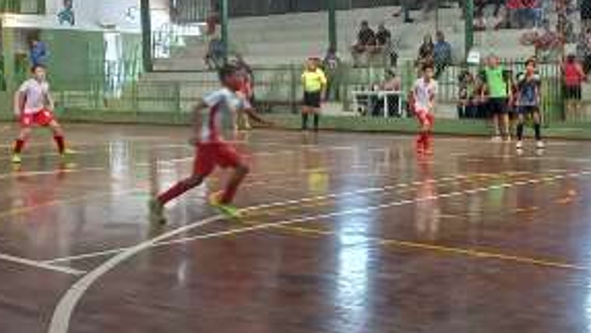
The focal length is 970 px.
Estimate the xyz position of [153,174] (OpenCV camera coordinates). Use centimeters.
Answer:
(-221, 13, 1594)

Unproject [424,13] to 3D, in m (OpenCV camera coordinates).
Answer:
(4.41, -5.23, 33.08)

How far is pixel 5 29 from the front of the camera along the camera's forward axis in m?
39.6

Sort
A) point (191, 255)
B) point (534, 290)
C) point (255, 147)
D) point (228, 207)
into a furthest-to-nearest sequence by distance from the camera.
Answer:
point (255, 147) → point (228, 207) → point (191, 255) → point (534, 290)

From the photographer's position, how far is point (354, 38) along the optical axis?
35.2 m

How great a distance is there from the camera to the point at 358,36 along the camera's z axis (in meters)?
33.4

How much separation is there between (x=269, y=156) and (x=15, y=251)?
33.7 ft

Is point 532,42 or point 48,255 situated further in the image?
point 532,42

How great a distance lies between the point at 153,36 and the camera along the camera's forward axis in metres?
43.6

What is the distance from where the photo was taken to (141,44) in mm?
43796

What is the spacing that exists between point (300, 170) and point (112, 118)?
21.1m

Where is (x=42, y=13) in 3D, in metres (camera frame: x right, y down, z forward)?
(-9.86, -6.03, 40.36)

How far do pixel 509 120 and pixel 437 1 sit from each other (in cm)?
979

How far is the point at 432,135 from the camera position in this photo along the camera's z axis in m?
25.2

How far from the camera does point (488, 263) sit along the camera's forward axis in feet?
25.2

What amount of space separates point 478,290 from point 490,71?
15062mm

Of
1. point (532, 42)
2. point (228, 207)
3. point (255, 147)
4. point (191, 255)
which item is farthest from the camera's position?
point (532, 42)

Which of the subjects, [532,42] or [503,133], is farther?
[532,42]

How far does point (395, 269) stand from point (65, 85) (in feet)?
109

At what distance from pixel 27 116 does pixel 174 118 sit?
600 inches

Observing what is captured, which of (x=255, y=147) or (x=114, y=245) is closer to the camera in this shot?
(x=114, y=245)

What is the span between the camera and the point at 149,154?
20.3 meters

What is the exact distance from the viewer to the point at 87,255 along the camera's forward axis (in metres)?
8.64
